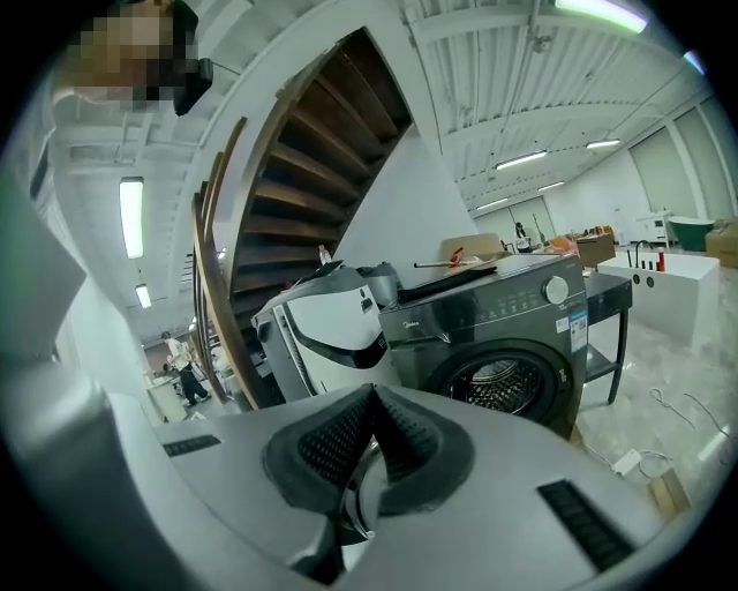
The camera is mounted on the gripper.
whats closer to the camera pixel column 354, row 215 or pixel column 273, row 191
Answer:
Pixel column 273, row 191.
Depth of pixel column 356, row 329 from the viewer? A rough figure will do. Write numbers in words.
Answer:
Eighty-five centimetres.
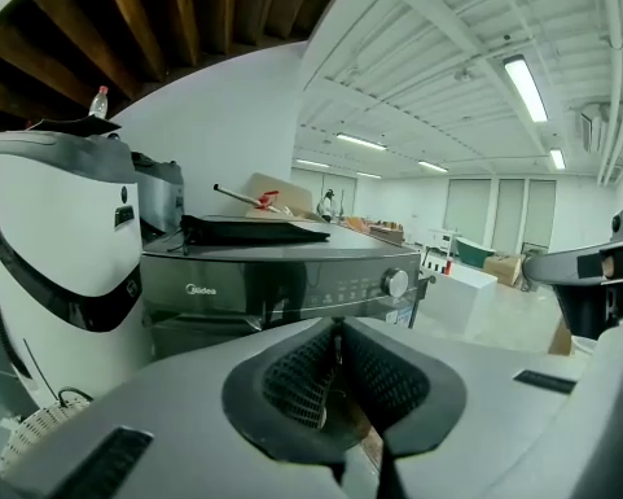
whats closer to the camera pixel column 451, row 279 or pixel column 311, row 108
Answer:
Pixel column 451, row 279.
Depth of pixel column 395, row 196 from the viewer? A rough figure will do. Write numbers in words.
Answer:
Seven hundred sixteen centimetres.
